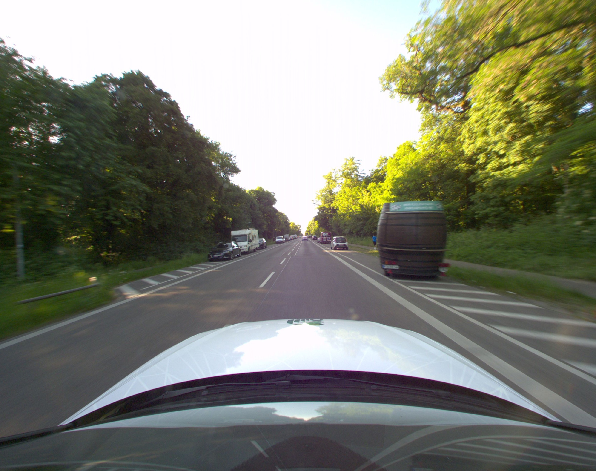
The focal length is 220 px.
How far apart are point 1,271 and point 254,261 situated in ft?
35.8

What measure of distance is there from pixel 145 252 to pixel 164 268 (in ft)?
23.2

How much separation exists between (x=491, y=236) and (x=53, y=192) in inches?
873

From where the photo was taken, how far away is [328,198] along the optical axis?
75224 mm

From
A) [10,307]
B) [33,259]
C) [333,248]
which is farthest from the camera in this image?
[333,248]

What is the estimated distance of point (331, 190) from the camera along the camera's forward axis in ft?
241

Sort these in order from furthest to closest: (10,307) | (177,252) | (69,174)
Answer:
(177,252) > (69,174) > (10,307)

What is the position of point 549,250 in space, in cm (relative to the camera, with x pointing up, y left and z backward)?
(-64, -988, -890)

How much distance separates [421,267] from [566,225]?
7864 mm

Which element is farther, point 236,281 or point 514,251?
point 514,251

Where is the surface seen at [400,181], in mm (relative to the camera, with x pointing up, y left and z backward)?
(5257, -9881, -22469)

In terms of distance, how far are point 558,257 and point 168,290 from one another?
548 inches

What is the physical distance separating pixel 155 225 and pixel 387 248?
15.9 metres

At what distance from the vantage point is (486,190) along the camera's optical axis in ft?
56.0

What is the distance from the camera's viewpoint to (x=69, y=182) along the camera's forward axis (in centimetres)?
1079

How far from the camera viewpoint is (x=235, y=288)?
683cm

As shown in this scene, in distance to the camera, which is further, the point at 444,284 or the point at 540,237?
the point at 540,237

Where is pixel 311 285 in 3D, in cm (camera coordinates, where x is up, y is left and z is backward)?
(-157, -30, -694)

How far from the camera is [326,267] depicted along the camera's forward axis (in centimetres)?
1085

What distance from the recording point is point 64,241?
18.0 m

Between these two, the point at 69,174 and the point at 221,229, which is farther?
the point at 221,229

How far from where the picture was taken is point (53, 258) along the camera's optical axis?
39.1 feet

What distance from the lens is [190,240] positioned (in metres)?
26.4
